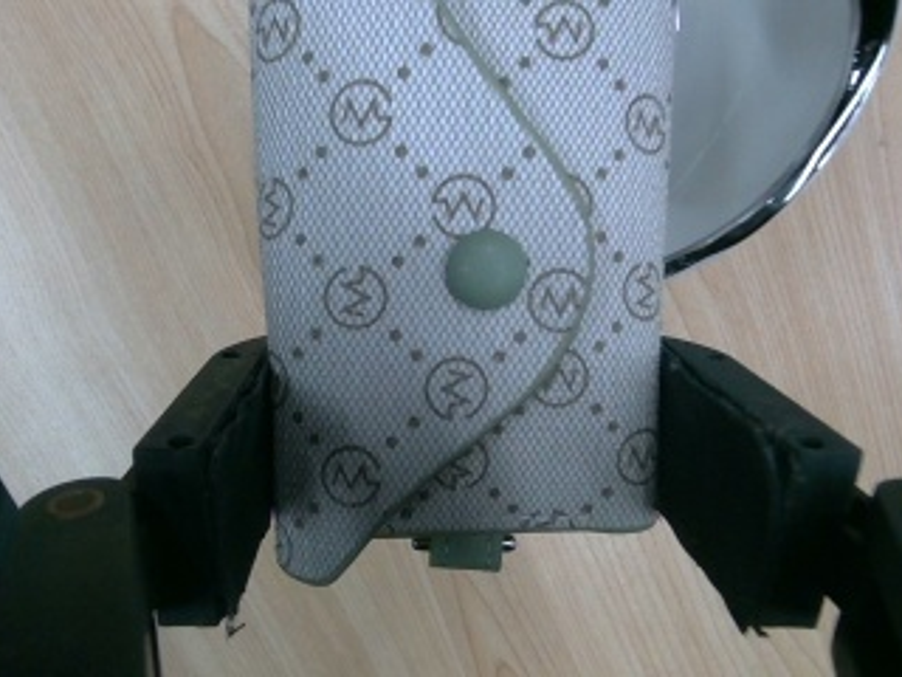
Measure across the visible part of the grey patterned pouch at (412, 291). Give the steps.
Real size ~ 5.4 cm
Endpoints: (269, 291), (660, 291)
Apparent size = 660 - 269 = 391 px
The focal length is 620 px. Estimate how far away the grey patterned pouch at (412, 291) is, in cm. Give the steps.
Distance = focal length * real size / apparent size = 620 * 5.4 / 391 = 8.6 cm
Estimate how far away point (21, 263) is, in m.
0.206
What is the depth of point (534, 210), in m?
0.080
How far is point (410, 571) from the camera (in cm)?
24.0
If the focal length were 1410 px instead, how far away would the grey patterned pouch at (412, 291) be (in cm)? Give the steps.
Distance = focal length * real size / apparent size = 1410 * 5.4 / 391 = 19.5 cm
